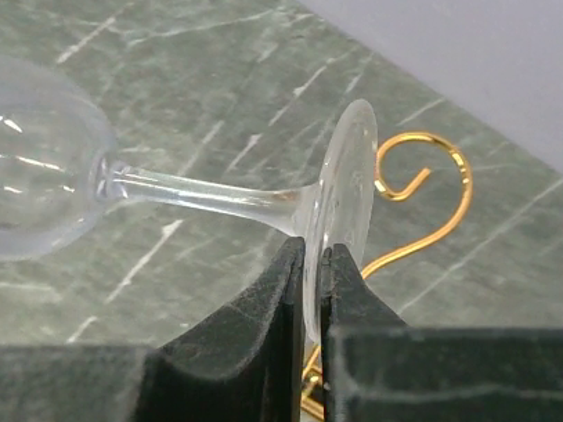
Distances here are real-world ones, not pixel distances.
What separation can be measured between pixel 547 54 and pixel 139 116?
1.296 ft

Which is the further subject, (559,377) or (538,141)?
(538,141)

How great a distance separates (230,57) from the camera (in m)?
0.592

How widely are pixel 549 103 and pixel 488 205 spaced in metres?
0.113

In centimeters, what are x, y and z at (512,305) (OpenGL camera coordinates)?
(21.3, -8.7, -48.6)

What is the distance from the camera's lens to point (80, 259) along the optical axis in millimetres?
524

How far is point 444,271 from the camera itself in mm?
501

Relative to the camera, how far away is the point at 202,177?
545 mm

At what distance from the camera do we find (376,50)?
1.913 ft

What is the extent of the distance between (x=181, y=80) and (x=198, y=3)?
0.104 m

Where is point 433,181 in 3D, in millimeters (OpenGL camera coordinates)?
(152, 29, -531)

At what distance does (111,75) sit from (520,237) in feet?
1.485

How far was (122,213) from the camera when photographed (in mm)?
537

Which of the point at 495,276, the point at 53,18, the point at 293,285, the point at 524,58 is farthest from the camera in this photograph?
the point at 53,18

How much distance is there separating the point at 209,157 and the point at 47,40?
0.760 feet

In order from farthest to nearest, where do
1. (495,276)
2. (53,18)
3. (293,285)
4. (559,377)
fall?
(53,18) → (495,276) → (293,285) → (559,377)

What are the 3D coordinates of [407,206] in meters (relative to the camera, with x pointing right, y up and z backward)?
(0.123, 0.004, -0.524)

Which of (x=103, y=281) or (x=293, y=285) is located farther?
(x=103, y=281)

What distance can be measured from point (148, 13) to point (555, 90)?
0.438m

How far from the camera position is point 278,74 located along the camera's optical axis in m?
0.582

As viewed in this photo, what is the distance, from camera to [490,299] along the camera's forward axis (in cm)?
49.0

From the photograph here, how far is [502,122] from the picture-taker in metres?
0.532
